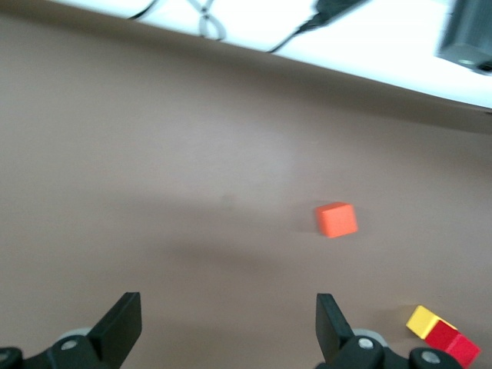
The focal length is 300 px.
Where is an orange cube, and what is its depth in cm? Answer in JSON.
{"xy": [337, 221], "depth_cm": 51.5}
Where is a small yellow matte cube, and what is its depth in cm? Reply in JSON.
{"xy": [423, 320], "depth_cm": 55.6}
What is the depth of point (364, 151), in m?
0.563
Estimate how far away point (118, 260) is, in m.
0.534
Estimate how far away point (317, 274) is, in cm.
56.4
